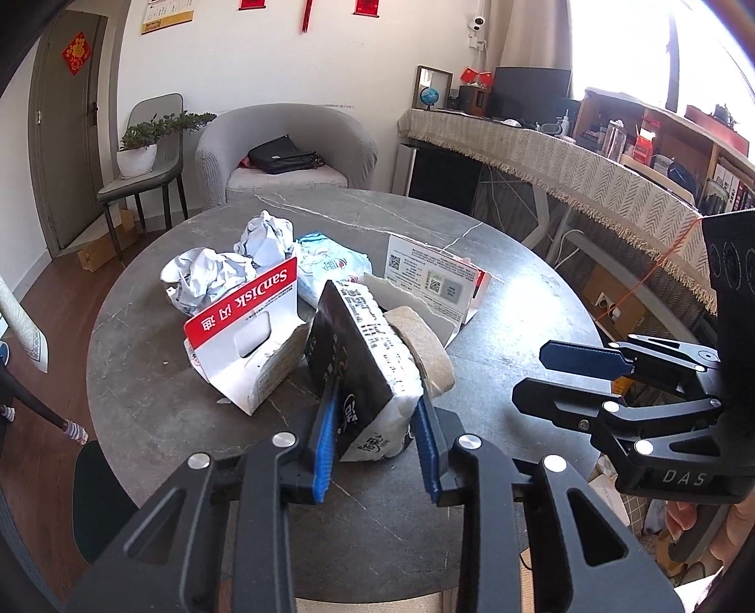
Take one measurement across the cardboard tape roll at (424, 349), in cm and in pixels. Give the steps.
Real size ≈ 5.1 cm
Opposite edges: (399, 306), (447, 391)
Size in pixels = √((447 − 399)² + (391 − 306)²) = 98 px
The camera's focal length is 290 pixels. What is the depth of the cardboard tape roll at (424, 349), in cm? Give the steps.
Depth = focal length × real size / size in pixels = 290 × 5.1 / 98 = 15.1 cm
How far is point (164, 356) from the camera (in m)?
0.15
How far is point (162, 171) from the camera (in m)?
0.90
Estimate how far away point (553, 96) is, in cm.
88.5
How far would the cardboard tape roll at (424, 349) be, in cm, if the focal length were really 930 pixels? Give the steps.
Depth = focal length × real size / size in pixels = 930 × 5.1 / 98 = 48.4 cm
